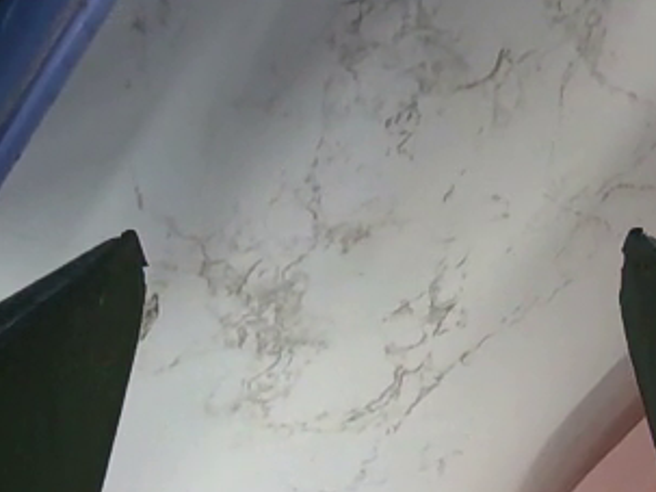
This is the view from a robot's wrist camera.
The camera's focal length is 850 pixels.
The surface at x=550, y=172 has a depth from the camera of 20 centimeters.
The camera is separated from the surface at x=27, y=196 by 17 centimeters.
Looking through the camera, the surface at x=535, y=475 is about 27 centimeters away.
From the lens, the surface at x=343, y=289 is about 21 centimeters away.
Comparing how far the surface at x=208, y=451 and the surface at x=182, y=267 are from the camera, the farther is the surface at x=208, y=451.
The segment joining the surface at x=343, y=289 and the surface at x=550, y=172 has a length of 6 centimeters.
